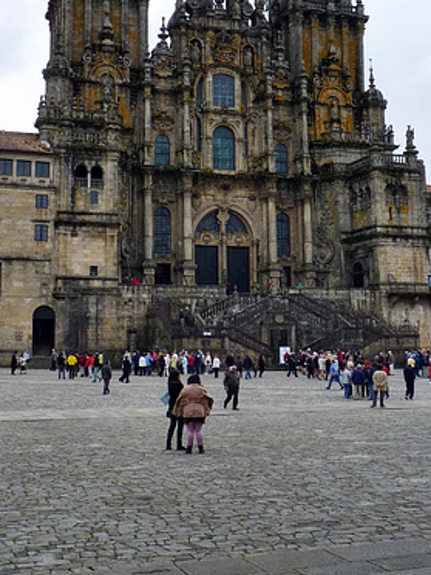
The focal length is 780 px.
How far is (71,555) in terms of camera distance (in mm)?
8270

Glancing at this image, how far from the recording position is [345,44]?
6805 centimetres

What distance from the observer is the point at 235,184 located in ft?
207

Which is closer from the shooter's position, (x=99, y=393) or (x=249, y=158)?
(x=99, y=393)

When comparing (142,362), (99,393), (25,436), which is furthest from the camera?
(142,362)

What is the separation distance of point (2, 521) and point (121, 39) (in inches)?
2214

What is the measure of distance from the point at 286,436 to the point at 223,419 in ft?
13.0

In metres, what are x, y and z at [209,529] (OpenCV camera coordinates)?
(-0.08, 2.81, 9.36)

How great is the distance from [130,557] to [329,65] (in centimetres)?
6306

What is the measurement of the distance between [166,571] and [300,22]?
64696 millimetres

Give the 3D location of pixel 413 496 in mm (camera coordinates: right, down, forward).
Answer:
(2741, 2886, 11145)

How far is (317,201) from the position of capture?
213ft

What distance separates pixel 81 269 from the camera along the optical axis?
51.5m

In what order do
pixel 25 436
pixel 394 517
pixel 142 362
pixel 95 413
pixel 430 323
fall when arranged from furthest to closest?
pixel 430 323 → pixel 142 362 → pixel 95 413 → pixel 25 436 → pixel 394 517

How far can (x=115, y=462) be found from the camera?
1402 cm

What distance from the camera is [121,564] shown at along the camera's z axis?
795 centimetres

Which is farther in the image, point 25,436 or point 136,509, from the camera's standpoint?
point 25,436

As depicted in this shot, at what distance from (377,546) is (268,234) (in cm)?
5397

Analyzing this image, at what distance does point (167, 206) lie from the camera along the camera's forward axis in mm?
61173

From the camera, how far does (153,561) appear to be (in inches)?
317

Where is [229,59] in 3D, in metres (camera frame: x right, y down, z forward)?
(1.17, -18.96, 63.49)

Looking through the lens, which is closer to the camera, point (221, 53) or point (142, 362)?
point (142, 362)

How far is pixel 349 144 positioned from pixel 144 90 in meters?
18.1
